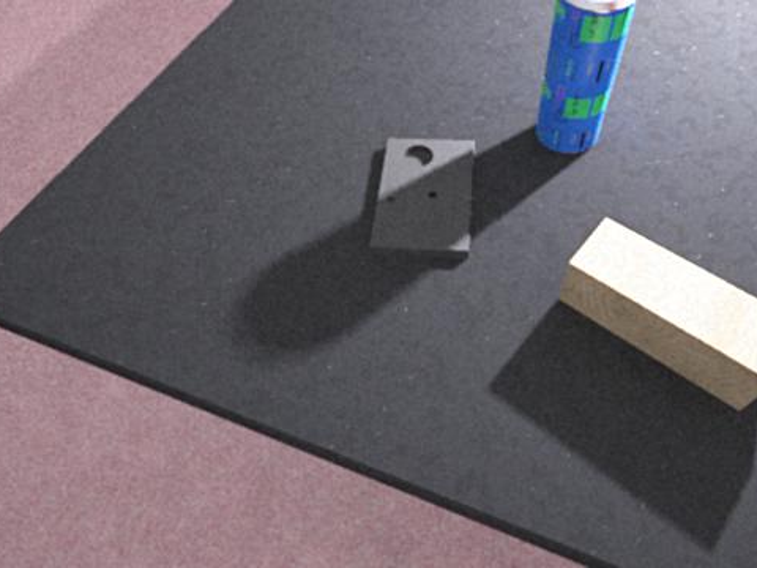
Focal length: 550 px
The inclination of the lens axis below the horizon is 57°.
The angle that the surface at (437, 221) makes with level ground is 0°.
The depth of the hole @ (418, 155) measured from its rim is 0.007 m.
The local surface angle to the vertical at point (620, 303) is 1°.
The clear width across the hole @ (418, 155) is 0.026 m.
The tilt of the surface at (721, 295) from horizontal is 0°.
